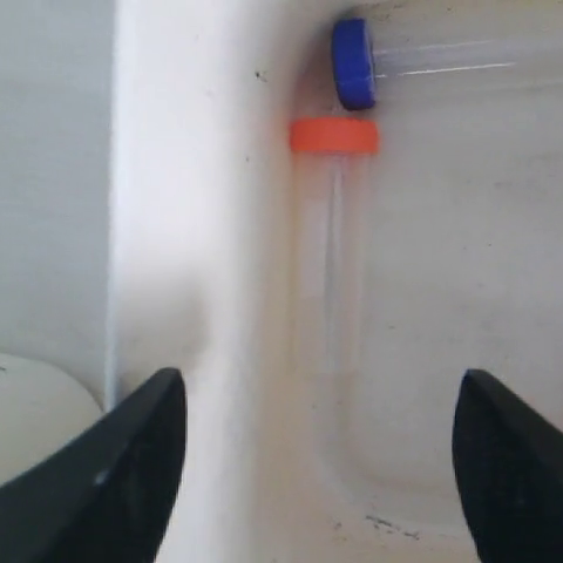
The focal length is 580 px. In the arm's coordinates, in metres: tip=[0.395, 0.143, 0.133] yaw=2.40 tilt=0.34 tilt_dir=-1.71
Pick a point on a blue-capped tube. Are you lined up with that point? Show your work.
Blue-capped tube: at (458, 56)
Spot straight below the gripper: (380, 310)
Offset right in the image ≈ 0.029 m
Offset up in the image ≈ 0.106 m
Image right, in the arm's axes = (cos(yaw), sin(yaw)) = (cos(2.40), sin(2.40)) = (-0.737, 0.675)
Image up, in the arm's axes = (-sin(yaw), cos(yaw)) = (-0.675, -0.737)
Move = offset right × image right + offset up × image up = 0.029 × (-0.737, 0.675) + 0.106 × (-0.675, -0.737) = (-0.093, -0.059) m
New position = tip + move = (0.395, 0.143) + (-0.093, -0.059) = (0.302, 0.084) m
Distance to move = √((-0.093)² + (-0.059)²) = 0.110 m
Lined up (within 0.02 m)? 0.110 ≥ 0.02, so no
